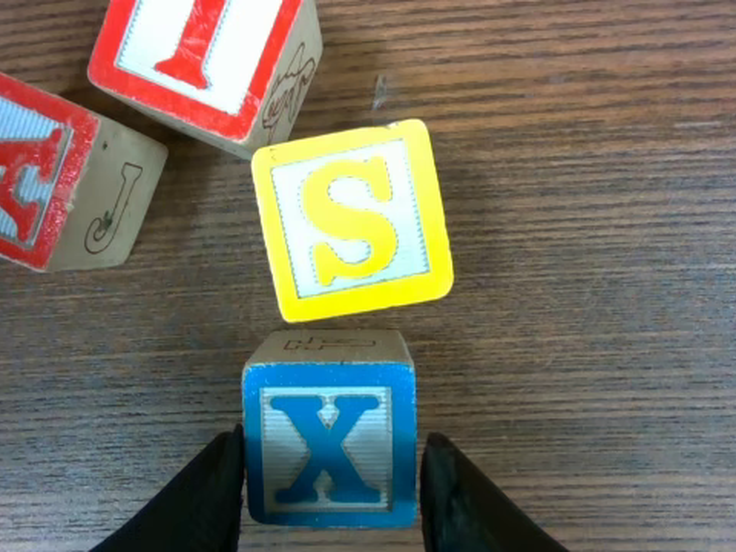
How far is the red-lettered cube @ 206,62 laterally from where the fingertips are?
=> 0.021 meters left
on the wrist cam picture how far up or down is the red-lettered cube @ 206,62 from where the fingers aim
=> 0.069 meters up
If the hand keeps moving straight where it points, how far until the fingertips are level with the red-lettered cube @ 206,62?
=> 0.016 meters
